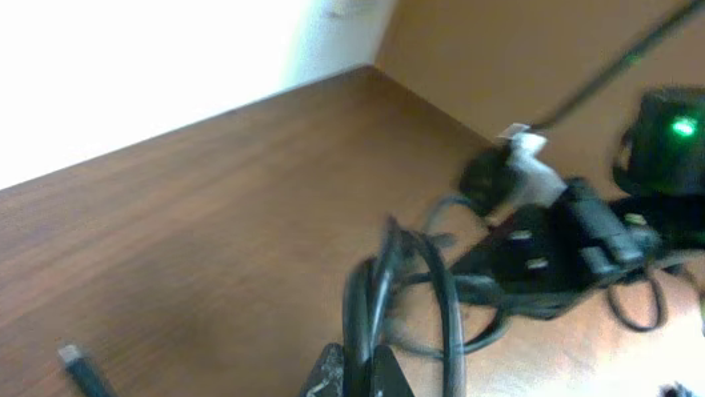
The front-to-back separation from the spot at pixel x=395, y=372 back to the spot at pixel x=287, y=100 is 27 inches.
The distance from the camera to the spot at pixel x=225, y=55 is 24 inches.
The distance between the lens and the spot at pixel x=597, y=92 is 31 inches.
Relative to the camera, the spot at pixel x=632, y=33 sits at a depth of 28 inches.
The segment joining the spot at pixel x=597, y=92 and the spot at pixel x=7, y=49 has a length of 33 inches.
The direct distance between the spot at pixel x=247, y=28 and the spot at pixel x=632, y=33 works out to 25 inches.
